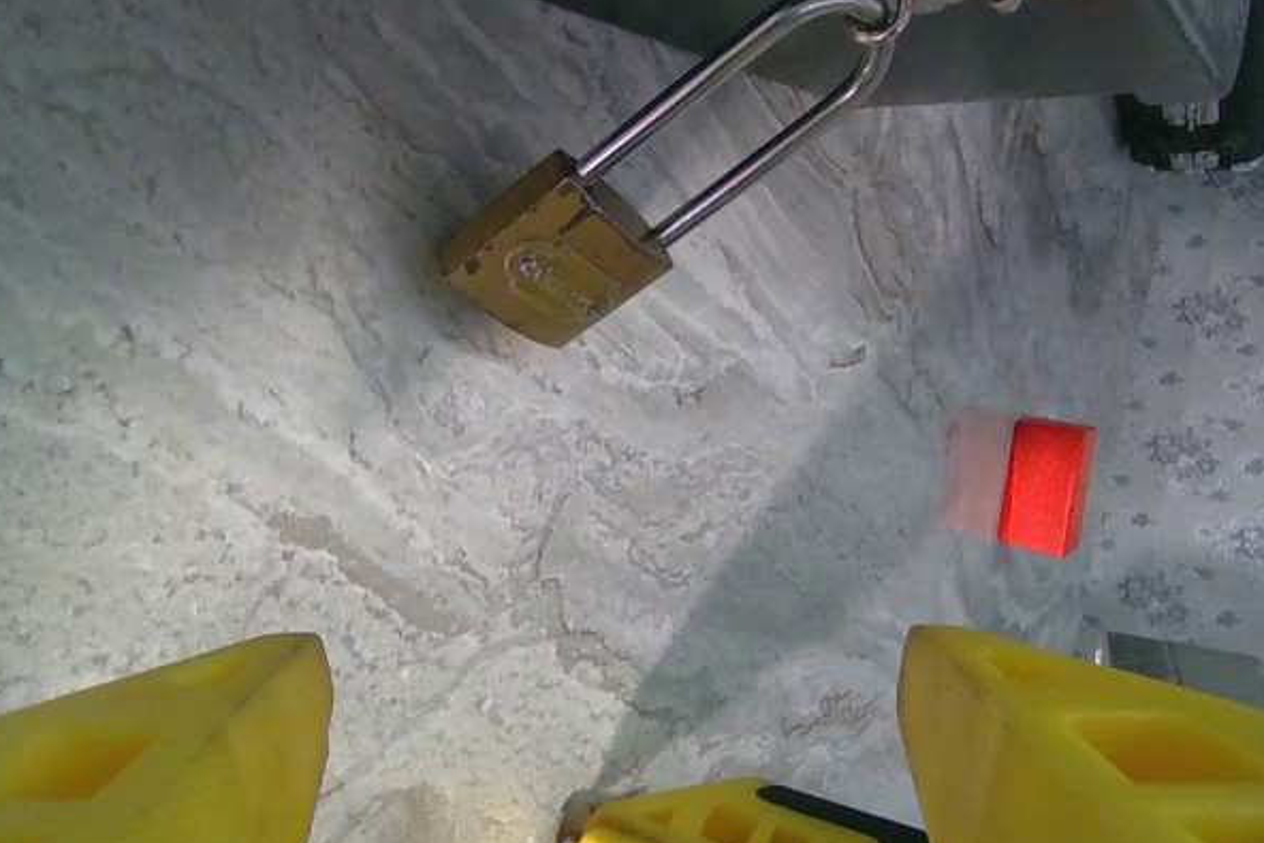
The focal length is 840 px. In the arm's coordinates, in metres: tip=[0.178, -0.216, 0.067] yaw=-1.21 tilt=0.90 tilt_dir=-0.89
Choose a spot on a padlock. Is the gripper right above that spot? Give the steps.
Padlock: pixel (560, 250)
Where the gripper would land: (334, 545)
Offset right in the image ≈ 0.028 m
Offset up in the image ≈ 0.044 m
Image right, in the arm's axes = (cos(yaw), sin(yaw)) = (cos(-1.21), sin(-1.21)) = (0.353, -0.936)
Image up, in the arm's axes = (-sin(yaw), cos(yaw)) = (0.936, 0.353)
Move = offset right * image right + offset up * image up = 0.028 * (0.353, -0.936) + 0.044 * (0.936, 0.353) = (0.051, -0.011) m
Goal = tip + move = (0.178, -0.216) + (0.051, -0.011) = (0.229, -0.227) m
Length of the move = sqrt(0.051^2 + (-0.011)^2) = 0.052 m
Lined up (within 0.02 m)? 0.052 >= 0.02, so no
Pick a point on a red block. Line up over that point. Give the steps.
Red block: pixel (1053, 453)
Where the gripper would land: (334, 545)
Offset right in the image ≈ 0.357 m
Offset up in the image ≈ -0.068 m, after correcting for the viewing angle (in raw pixels, the point is above the landing spot)
Image right, in the arm's axes = (cos(yaw), sin(yaw)) = (cos(-1.21), sin(-1.21)) = (0.353, -0.936)
Image up, in the arm's axes = (-sin(yaw), cos(yaw)) = (0.936, 0.353)
Move = offset right * image right + offset up * image up = 0.357 * (0.353, -0.936) + (-0.068) * (0.936, 0.353) = (0.062, -0.358) m
Goal = tip + move = (0.178, -0.216) + (0.062, -0.358) = (0.240, -0.574) m
Length of the move = sqrt(0.062^2 + (-0.358)^2) = 0.363 m
Lined up already (within 0.02 m)? 0.363 >= 0.02, so no
